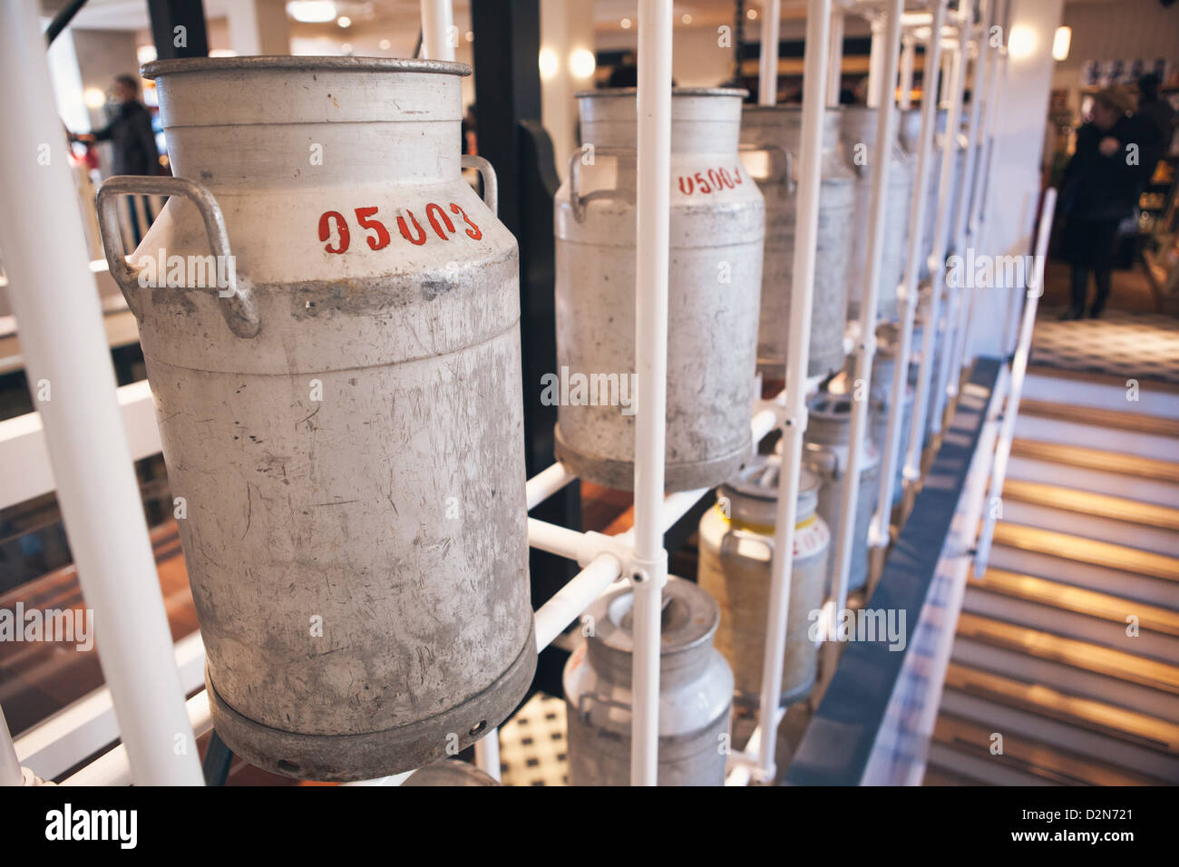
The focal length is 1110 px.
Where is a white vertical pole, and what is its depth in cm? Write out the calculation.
Location: (936, 258)
Edges: (908, 506), (965, 4)
Apparent size = sqrt((965 - 908)**2 + (506 - 4)**2) = 505 px
Actual size ~ 150.0 cm
Distance = focal length * actual size / apparent size = 1110 * 150.0 / 505 = 329.7 cm
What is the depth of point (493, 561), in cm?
127.8
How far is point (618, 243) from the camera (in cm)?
158.1
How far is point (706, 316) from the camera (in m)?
1.641
